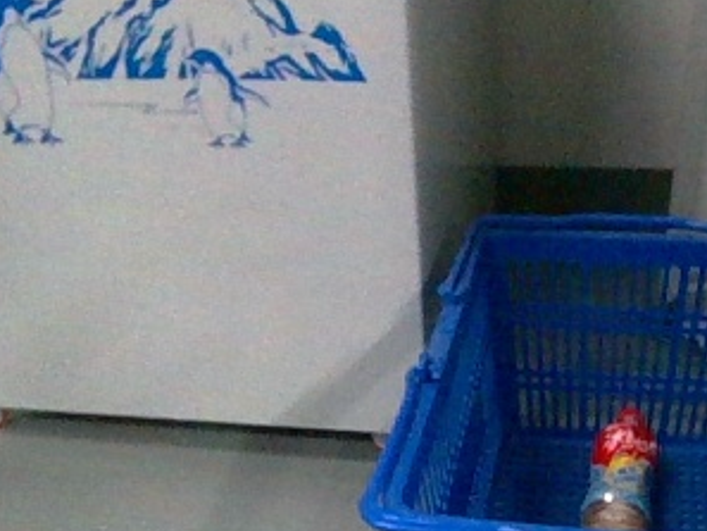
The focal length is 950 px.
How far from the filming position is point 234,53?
783mm

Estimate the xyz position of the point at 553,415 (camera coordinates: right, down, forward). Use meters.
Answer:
(0.196, 0.147, 0.907)

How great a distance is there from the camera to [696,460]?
2.811 ft

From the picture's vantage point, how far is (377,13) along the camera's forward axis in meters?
0.742

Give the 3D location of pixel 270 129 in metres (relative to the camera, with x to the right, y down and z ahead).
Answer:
(-0.065, -0.109, 0.807)

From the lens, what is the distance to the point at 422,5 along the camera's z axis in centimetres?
80.2

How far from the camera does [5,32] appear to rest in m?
0.823

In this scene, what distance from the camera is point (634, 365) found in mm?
875

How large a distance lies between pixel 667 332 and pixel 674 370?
1.62 inches

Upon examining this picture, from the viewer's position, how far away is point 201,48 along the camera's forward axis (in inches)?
31.01

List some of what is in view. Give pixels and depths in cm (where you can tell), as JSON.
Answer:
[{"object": "drink", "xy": [624, 475], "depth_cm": 77.9}, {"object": "fridge", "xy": [132, 186]}]

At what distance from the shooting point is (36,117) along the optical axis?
85.2 cm
